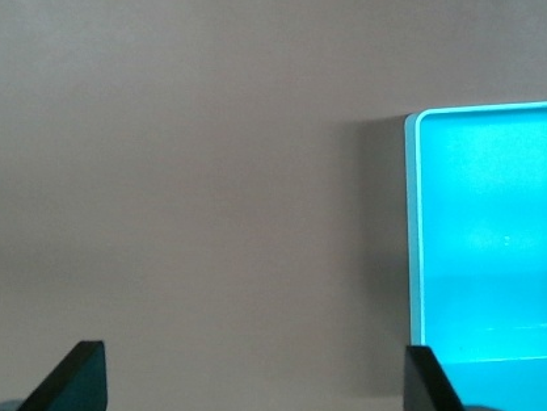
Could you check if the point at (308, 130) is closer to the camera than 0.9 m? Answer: Yes
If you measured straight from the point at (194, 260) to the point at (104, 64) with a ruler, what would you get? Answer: My estimate is 0.239 m.
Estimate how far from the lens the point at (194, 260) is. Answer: About 0.593 m.
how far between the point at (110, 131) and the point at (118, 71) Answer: About 0.067 m.
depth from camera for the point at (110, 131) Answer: I'd estimate 0.563 m.
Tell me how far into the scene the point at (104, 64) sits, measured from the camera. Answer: The camera is 0.547 m from the point at (104, 64).
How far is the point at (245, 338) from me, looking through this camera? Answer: The point at (245, 338) sits about 0.611 m away.
